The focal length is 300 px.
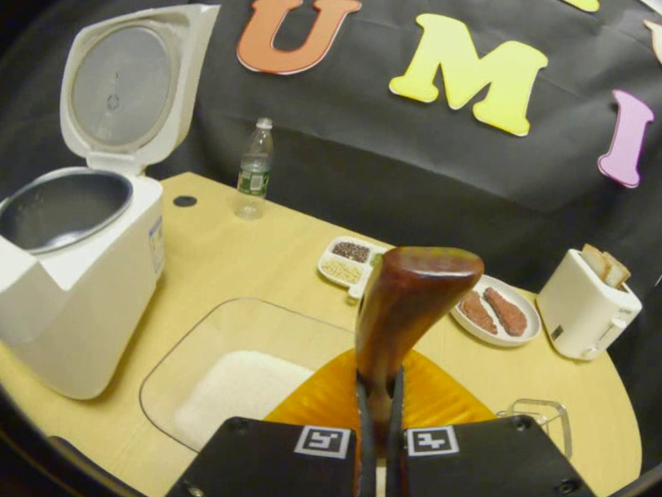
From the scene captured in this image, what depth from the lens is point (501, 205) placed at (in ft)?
1.96

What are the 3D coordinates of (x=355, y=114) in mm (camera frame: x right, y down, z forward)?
(47, -350, 601)

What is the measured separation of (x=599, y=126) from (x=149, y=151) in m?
0.95

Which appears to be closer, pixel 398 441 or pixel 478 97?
pixel 398 441

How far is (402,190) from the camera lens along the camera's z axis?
64.4cm

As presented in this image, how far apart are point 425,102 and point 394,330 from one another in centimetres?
64.8

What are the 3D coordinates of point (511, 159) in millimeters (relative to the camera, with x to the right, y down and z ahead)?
(417, -238, 549)

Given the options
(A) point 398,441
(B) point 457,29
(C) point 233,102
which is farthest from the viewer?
(C) point 233,102

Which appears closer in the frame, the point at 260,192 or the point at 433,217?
the point at 260,192

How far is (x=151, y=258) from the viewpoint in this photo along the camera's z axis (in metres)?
0.29

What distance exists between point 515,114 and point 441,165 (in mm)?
246

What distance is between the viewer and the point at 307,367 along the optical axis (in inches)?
11.68

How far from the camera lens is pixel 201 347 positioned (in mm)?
277

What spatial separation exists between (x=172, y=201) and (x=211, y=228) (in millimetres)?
164

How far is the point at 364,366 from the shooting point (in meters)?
0.10

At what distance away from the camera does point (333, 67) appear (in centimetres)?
56.3

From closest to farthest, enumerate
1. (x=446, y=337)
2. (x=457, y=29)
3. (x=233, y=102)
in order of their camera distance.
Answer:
(x=446, y=337) → (x=457, y=29) → (x=233, y=102)

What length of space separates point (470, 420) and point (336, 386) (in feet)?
0.18

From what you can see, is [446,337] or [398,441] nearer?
[398,441]

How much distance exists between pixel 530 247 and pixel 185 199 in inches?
34.01

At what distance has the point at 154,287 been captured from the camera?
12.12 inches

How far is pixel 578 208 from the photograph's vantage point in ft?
1.76

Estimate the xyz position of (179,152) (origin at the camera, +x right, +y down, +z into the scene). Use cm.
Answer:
(-47.8, -32.0, 74.9)
